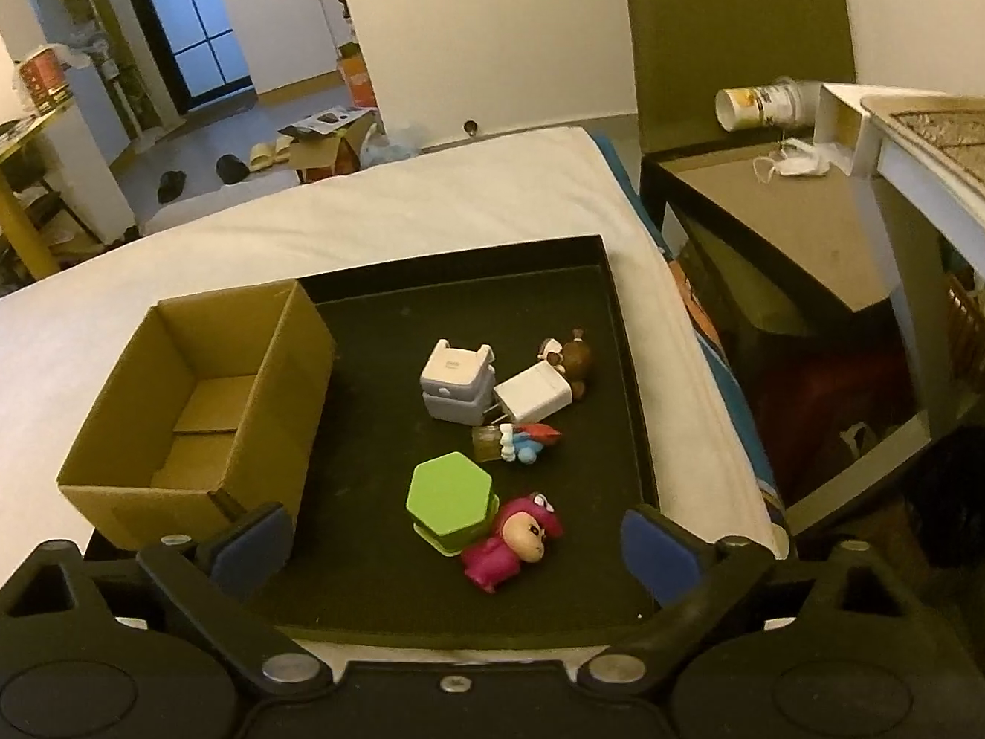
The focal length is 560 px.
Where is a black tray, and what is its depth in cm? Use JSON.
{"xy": [359, 578], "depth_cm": 32.3}
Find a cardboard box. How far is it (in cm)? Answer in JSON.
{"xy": [198, 430], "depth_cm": 41.2}
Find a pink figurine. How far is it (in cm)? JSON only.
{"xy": [524, 520], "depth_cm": 29.4}
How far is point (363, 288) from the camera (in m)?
0.509
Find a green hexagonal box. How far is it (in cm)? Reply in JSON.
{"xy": [450, 497], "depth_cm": 29.4}
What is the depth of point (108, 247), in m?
1.627
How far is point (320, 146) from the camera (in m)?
1.481
